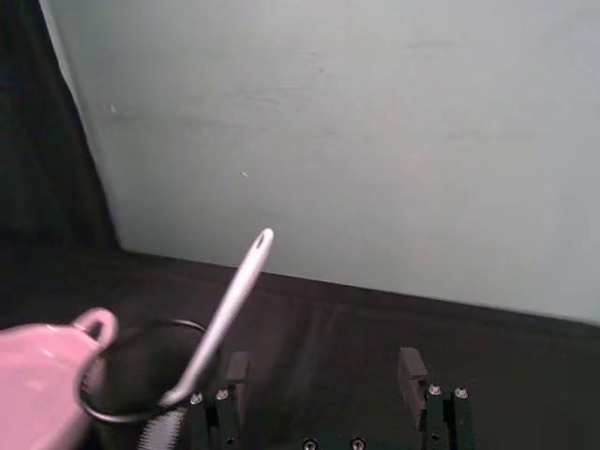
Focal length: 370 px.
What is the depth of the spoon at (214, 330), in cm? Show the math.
Actual size: about 12.7 cm
Edges: (170, 405), (273, 232)
Size in pixels = sqrt((273 - 170)^2 + (405 - 232)^2) = 201 px
Depth = focal length * actual size / size in pixels = 370 * 12.7 / 201 = 23.4 cm
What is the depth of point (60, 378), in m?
0.34
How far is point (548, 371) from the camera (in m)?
0.35
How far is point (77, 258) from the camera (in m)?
0.58
